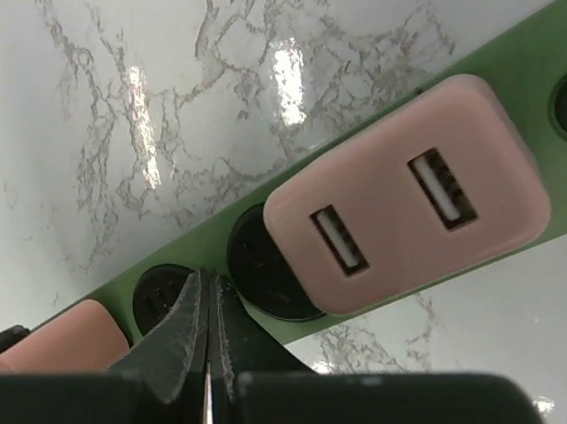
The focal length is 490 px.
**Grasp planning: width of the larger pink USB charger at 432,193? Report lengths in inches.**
1.4 inches

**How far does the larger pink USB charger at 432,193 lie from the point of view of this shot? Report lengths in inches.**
4.1 inches

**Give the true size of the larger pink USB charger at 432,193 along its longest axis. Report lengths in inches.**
2.2 inches

